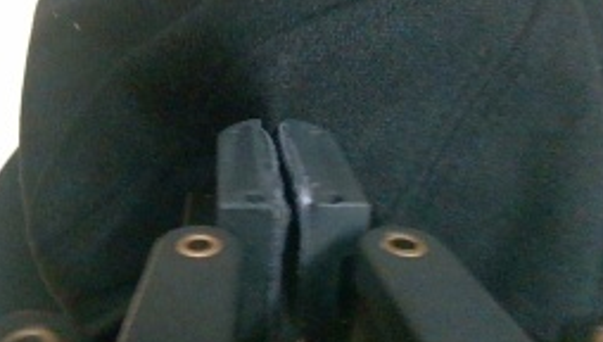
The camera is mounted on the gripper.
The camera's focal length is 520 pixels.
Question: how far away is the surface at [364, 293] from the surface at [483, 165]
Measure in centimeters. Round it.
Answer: 8 cm.

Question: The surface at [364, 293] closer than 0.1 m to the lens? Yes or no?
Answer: Yes.

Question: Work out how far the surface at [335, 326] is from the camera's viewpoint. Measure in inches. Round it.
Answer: 3 in.

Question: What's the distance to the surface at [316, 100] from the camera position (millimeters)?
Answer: 129 mm.

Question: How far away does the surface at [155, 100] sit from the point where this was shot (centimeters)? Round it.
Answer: 13 cm.

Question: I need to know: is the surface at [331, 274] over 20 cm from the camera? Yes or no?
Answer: No.

